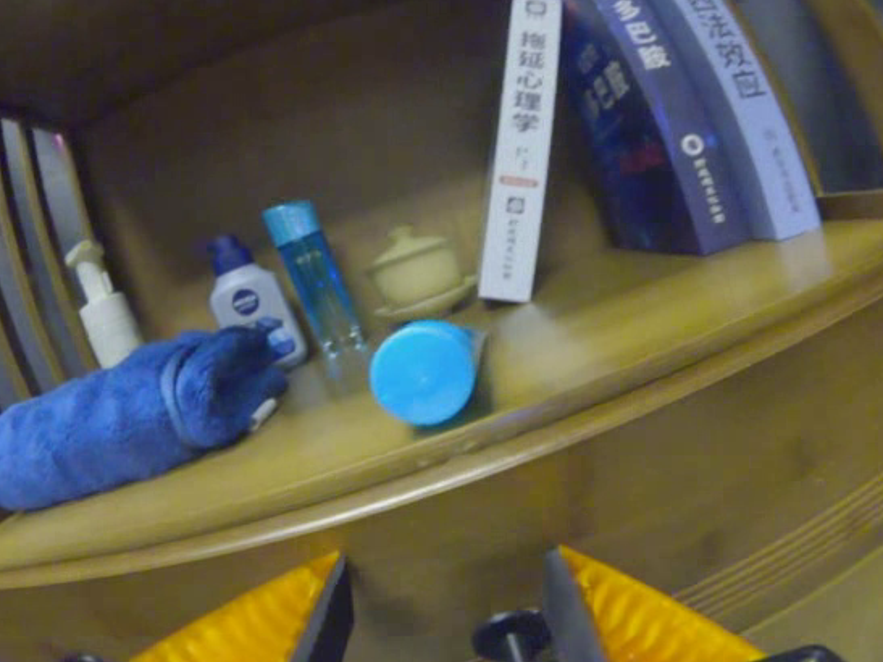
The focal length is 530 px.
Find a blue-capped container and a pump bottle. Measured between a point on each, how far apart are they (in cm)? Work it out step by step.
Blue-capped container: at (426, 373), depth: about 14.4 cm
Pump bottle: at (104, 305), depth: about 37.1 cm
Gap across the image: about 28.9 cm
Depth gap = 37.1 - 14.4 = 22.7 cm
Total distance = sqrt(gap across the image^2 + depth gap^2) = sqrt(28.9^2 + 22.7^2) = 36.7 cm
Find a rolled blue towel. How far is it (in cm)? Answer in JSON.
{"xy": [115, 418], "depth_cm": 19.7}
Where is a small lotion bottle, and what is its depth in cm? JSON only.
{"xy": [247, 293], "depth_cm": 40.8}
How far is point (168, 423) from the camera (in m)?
0.20
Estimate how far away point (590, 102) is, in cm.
32.8
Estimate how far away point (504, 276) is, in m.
0.32
